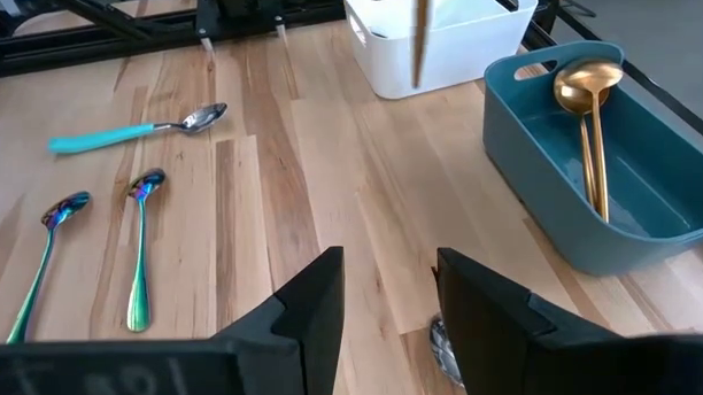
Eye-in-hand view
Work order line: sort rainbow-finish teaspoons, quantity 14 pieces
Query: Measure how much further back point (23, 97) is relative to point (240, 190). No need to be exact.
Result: About 121 mm
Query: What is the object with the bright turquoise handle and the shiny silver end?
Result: A spoon
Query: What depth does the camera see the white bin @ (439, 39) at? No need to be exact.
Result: About 383 mm
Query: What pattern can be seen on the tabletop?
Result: The tabletop has a pattern of joined strips in lighter and darker brown with visible grain.
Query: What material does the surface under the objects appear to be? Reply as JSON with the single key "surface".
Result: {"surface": "wood"}
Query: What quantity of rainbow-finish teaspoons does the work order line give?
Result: The work order line gives a quantity of 14 pieces.
